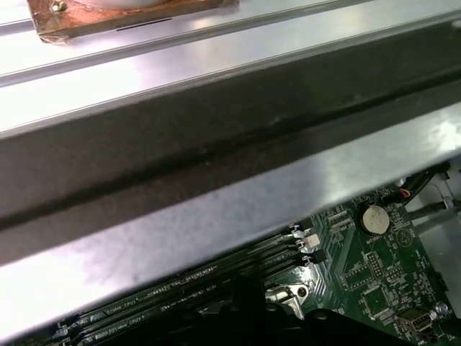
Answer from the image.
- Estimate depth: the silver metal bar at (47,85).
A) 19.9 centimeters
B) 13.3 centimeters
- A) 19.9 centimeters
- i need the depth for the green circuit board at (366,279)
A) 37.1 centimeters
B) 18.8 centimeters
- B) 18.8 centimeters
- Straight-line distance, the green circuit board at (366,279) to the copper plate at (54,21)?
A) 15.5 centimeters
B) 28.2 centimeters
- B) 28.2 centimeters
